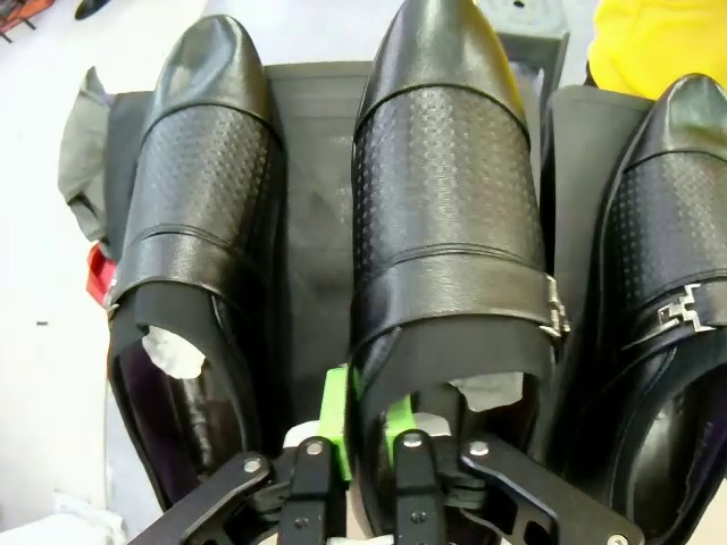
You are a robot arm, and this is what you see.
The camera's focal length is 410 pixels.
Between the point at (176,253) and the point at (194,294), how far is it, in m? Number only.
0.018

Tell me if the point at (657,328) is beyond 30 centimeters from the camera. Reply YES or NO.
NO

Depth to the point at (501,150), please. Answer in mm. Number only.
136

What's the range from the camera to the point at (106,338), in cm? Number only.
129.3

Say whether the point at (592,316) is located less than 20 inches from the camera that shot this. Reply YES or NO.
YES

